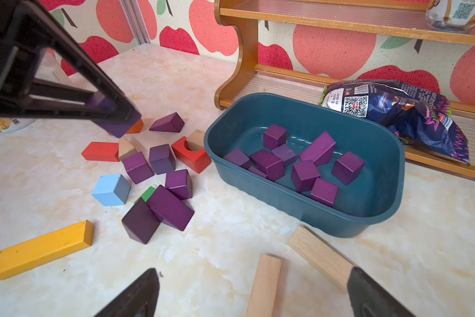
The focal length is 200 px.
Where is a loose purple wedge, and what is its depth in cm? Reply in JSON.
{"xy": [167, 122], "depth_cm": 36.9}
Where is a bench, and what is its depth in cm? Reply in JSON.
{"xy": [227, 236], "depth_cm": 24.9}
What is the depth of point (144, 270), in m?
0.225
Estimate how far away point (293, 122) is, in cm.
33.9
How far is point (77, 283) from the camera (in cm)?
21.8
